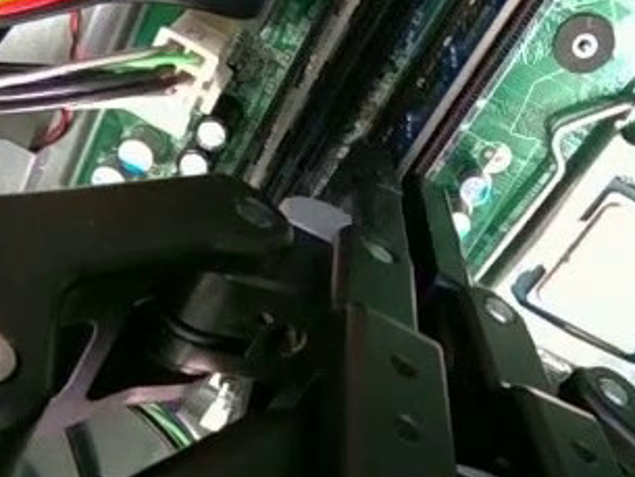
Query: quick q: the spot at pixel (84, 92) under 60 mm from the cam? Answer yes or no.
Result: No
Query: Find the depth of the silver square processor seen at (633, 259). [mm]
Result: 179
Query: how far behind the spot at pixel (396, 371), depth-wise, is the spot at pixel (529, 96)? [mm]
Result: 76
